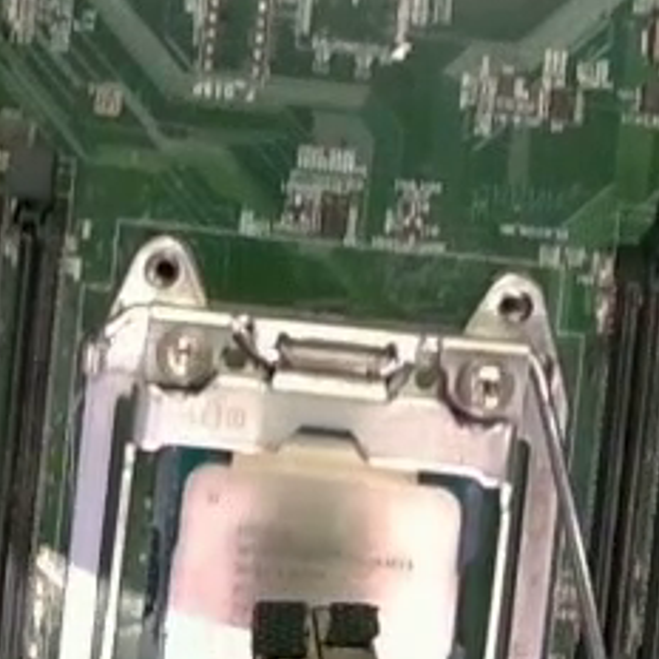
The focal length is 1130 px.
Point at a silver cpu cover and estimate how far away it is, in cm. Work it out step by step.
Pixel: (328, 458)
Endpoints: (76, 481), (557, 521)
Apparent span = √((557 − 76)² + (521 − 481)²) = 483 px
Actual span ≈ 7.5 cm
Depth = focal length × actual span / apparent span = 1130 × 7.5 / 483 = 17.5 cm
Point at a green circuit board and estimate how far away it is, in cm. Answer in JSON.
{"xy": [259, 61], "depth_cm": 17.8}
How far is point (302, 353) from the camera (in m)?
0.17
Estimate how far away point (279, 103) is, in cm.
17.8
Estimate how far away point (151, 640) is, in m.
0.17
